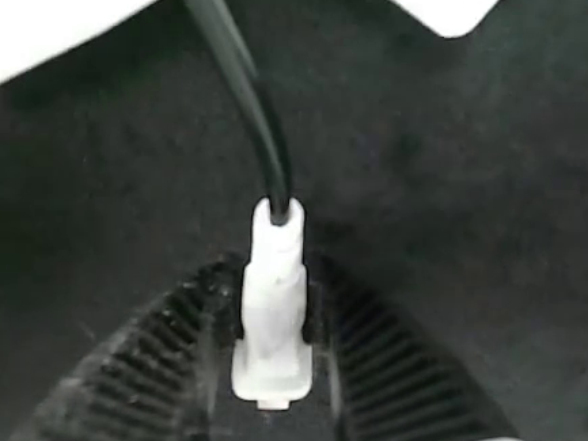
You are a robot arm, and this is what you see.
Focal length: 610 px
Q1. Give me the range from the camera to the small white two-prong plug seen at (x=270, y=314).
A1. 12.1 cm.

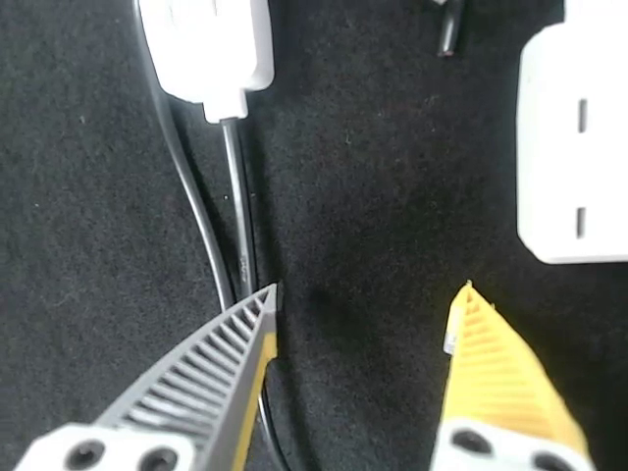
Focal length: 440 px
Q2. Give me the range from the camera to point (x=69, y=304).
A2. 15.1 cm.

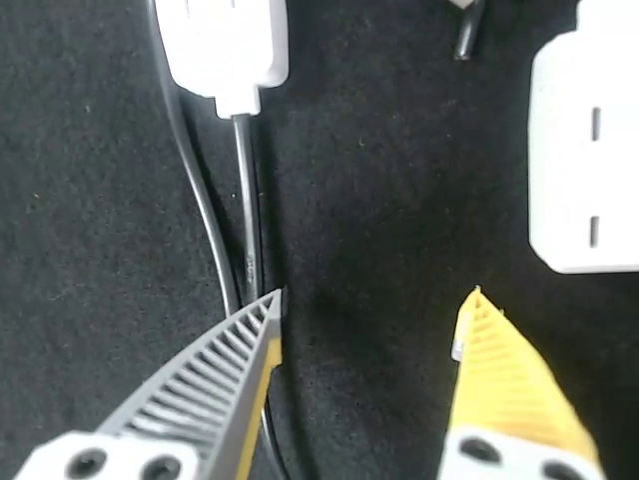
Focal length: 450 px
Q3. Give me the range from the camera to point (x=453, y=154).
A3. 11.6 cm.

